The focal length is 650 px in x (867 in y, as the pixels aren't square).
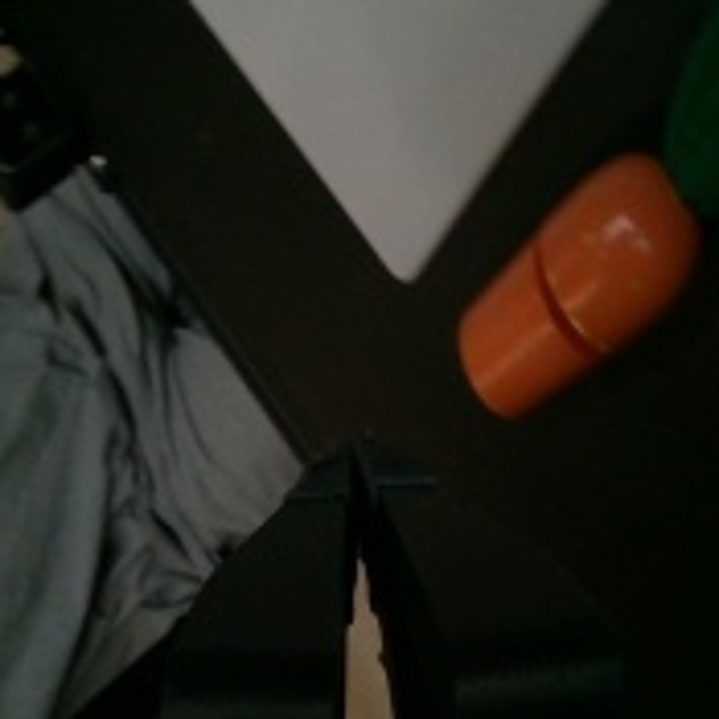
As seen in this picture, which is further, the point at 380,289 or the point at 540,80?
the point at 380,289

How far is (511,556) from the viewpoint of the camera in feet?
0.30

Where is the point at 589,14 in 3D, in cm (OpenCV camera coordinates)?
(6.9, -7.8, 20.2)

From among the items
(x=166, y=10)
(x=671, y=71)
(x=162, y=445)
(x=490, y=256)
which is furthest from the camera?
(x=162, y=445)

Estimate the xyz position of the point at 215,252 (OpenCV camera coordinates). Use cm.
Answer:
(-7.9, -4.4, 35.2)

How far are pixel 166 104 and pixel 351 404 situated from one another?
6.18 inches

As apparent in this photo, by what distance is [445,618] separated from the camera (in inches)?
3.10

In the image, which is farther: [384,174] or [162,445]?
[162,445]

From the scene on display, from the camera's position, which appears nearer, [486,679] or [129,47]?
[486,679]

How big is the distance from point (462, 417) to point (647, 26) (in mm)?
127

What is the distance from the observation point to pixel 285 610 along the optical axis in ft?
0.26

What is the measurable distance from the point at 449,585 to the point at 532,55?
0.17 metres

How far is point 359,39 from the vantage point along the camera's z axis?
0.26m

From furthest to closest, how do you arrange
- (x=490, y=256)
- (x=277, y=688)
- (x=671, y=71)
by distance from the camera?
(x=490, y=256), (x=671, y=71), (x=277, y=688)

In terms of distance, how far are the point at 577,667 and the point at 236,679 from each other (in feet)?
0.12

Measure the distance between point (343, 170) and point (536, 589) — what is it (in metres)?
0.21

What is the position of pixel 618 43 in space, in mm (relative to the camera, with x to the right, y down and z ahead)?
(77, -70, 199)

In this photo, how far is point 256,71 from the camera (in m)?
0.29

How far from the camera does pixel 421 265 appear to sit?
26.6cm

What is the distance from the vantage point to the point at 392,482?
116 millimetres

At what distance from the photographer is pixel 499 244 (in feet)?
0.79

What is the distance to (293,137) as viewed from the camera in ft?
0.96

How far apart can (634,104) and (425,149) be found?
0.252ft
